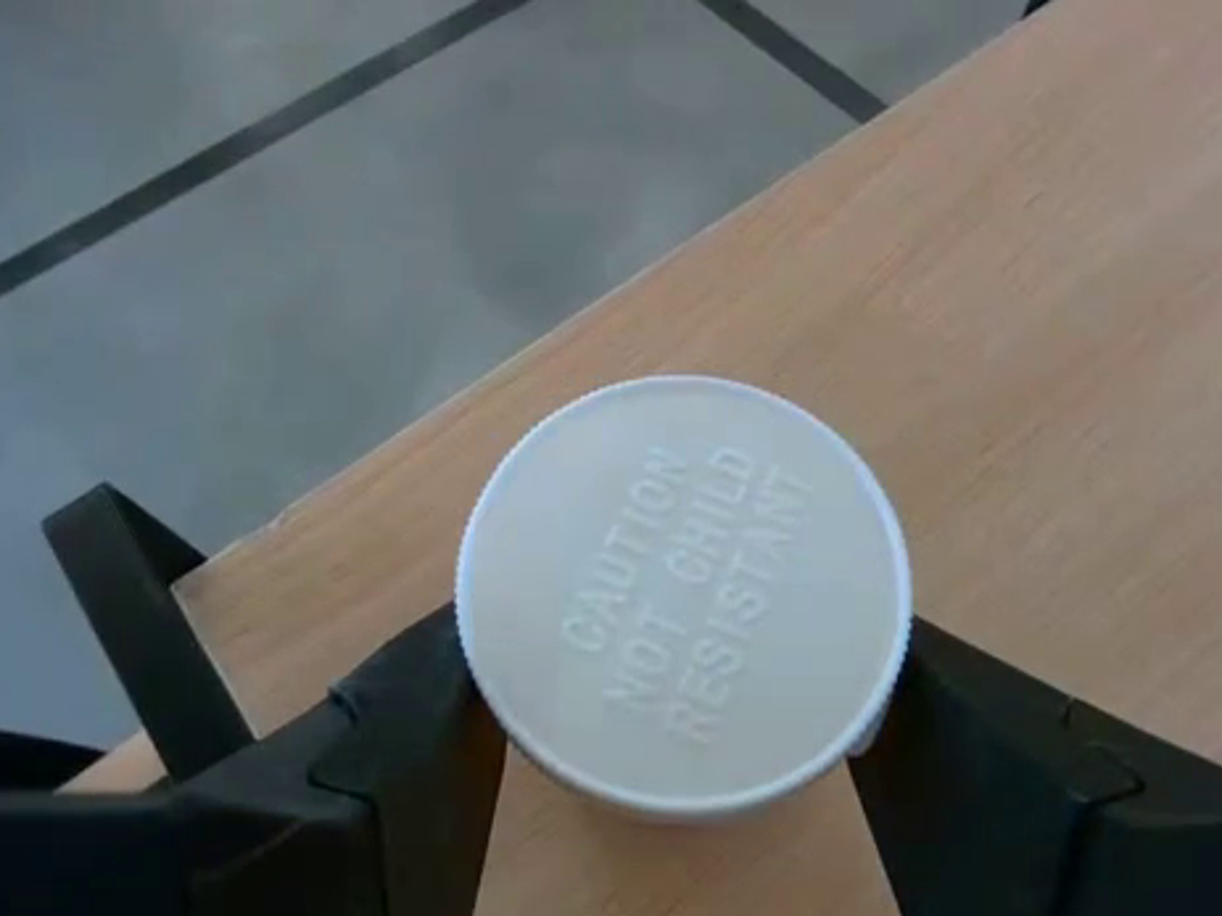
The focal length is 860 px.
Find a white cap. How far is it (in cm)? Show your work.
Pixel: (687, 589)
Opposite edges: (457, 597), (909, 597)
Span in the image = 909 - 457 = 452 px
Actual span: about 4.5 cm
Depth = focal length * actual span / span in the image = 860 * 4.5 / 452 = 8.6 cm
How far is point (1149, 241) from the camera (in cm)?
18.1
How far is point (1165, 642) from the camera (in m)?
0.147
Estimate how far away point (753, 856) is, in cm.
13.6
